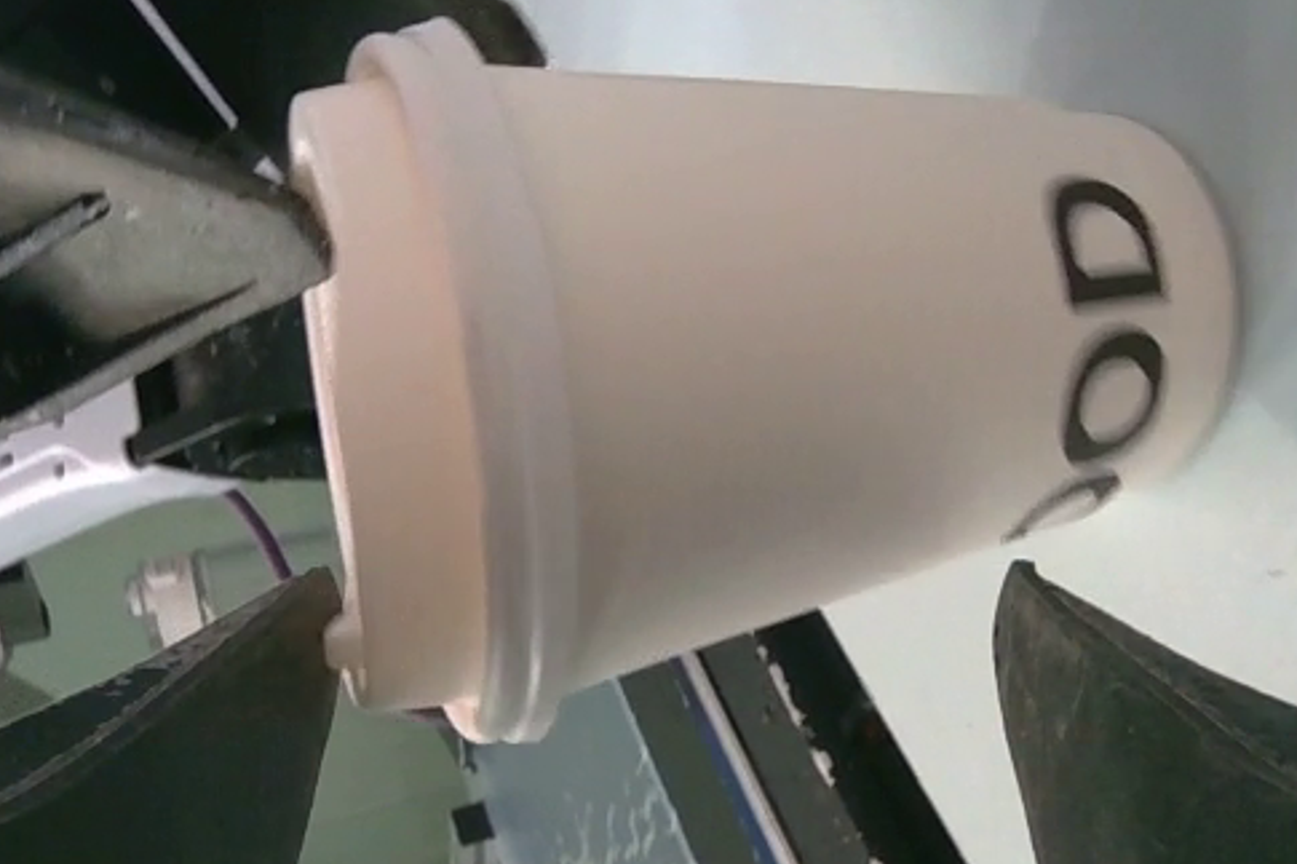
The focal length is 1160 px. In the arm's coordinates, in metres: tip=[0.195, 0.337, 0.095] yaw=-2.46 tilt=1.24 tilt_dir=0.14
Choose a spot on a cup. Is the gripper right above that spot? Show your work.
Cup: at (739, 362)
Going straight down, the gripper lands at: (1055, 521)
Error right in the picture ≈ 0.016 m (as if seen from straight overhead; perspective puts the point's pixel left of the landing spot)
Error up in the picture ≈ 0.036 m
Picture right, in the arm's axes = (cos(yaw), sin(yaw)) = (cos(-2.46), sin(-2.46)) = (-0.777, -0.630)
Picture up, in the arm's axes = (-sin(yaw), cos(yaw)) = (0.630, -0.777)
Move = error right × picture right + error up × picture up = 0.016 × (-0.777, -0.630) + 0.036 × (0.630, -0.777) = (0.010, -0.038) m
Goal = tip + move = (0.195, 0.337) + (0.010, -0.038) = (0.205, 0.299) m
Length of the move = √(0.010² + (-0.038)²) = 0.039 m
Lined up (within 0.02 m)? 0.039 ≥ 0.02, so no
